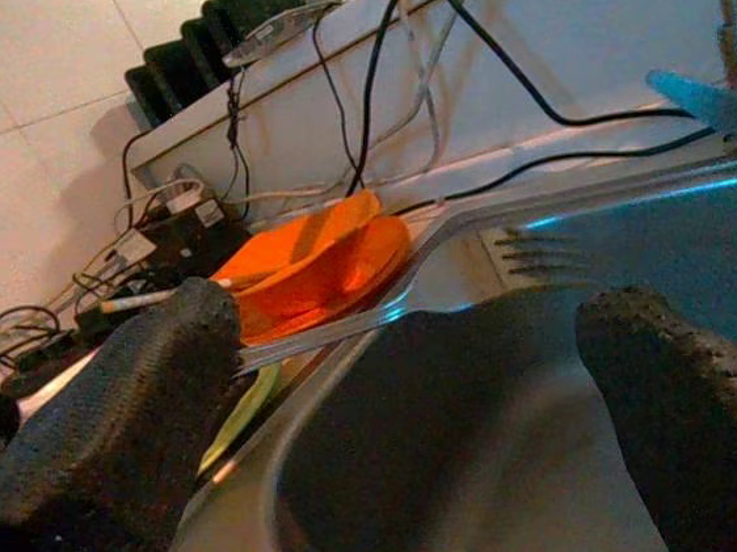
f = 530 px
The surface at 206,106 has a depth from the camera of 28.7 inches.
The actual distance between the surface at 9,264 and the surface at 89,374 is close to 34.9 inches.
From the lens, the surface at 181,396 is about 3.0 inches away.
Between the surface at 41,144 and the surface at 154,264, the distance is 11.0 inches.
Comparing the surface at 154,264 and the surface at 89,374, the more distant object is the surface at 154,264.
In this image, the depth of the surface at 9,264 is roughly 31.4 inches.
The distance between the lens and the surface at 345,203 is 21.4 inches.
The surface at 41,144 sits 33.0 inches from the camera.
